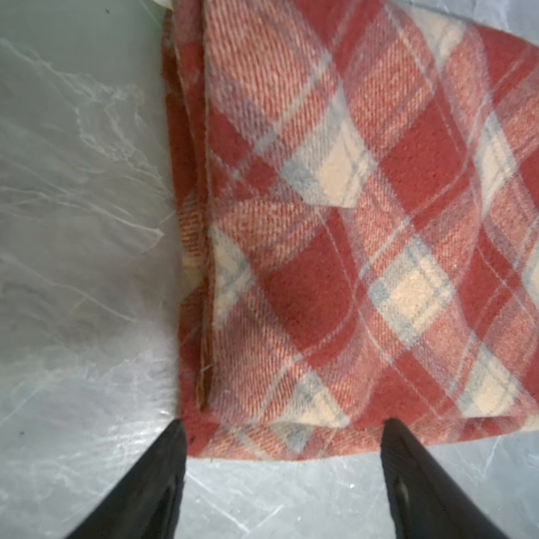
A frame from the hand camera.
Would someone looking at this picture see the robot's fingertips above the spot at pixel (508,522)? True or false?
True.
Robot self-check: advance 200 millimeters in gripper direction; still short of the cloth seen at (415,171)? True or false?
False.
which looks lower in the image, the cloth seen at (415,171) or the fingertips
The fingertips.
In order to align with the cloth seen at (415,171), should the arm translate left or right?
right
